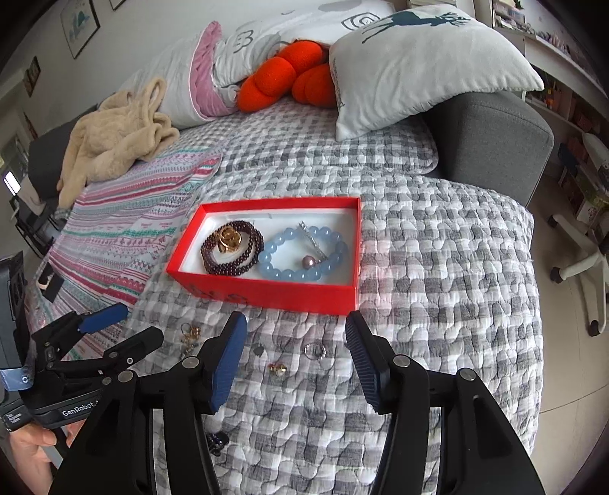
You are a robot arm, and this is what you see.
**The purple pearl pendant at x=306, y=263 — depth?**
19.5 cm

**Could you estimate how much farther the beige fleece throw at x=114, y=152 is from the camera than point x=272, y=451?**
48.3 cm

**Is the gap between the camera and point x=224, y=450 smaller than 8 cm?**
no

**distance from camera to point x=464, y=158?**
26.7 cm

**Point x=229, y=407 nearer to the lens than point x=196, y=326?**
yes

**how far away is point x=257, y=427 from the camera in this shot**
15.9 cm

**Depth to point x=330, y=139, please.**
42.0 cm

